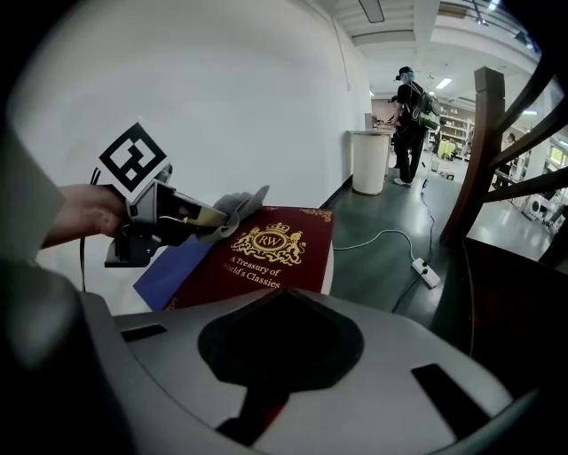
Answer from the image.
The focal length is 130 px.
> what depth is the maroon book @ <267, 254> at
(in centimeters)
15.4 cm
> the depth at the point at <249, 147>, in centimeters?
59.9 cm
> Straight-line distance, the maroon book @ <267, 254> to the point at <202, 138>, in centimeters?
55.5 cm
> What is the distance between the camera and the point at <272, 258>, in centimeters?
14.9 cm
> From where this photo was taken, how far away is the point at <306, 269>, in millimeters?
130 mm
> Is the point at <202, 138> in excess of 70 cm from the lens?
no
